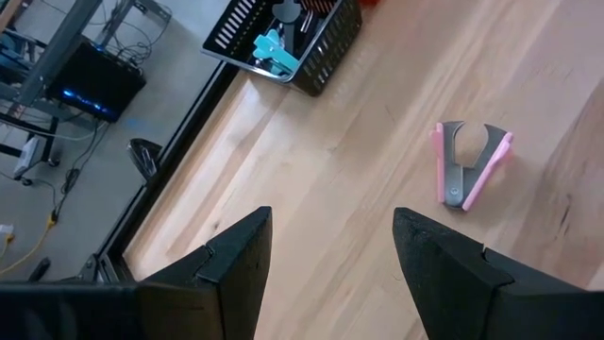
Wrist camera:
Report the depth value at the spot at pixel column 46, row 59. Report lengths in metres. Answer in a sentence.
In camera coordinates, the spot at pixel column 46, row 59 has a depth of 2.07 m.
Would you say the spot at pixel column 63, row 203 lies more than 4 m from where the camera is?
no
Which has the larger distance to the camera, the spot at pixel column 131, row 156 or the spot at pixel column 62, row 262? Answer in a sentence.
Depth comparison of the spot at pixel column 131, row 156 and the spot at pixel column 62, row 262: the farther is the spot at pixel column 62, row 262.
